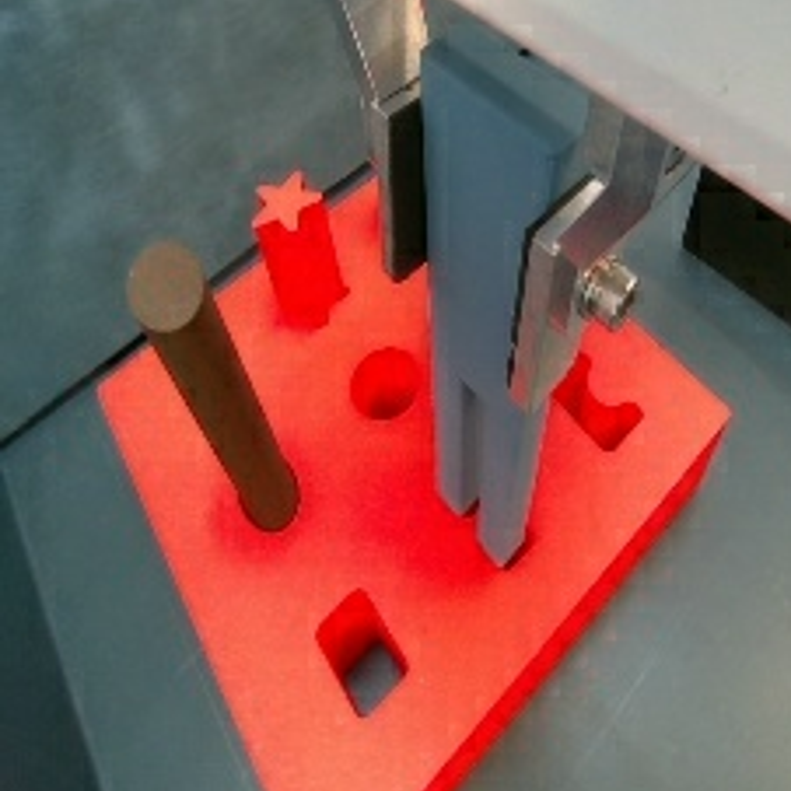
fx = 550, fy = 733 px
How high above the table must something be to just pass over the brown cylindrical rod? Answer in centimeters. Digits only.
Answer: 14.9
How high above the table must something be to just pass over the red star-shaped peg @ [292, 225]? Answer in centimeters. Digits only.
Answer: 9.9
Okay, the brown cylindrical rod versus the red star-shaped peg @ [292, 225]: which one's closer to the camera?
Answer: brown cylindrical rod
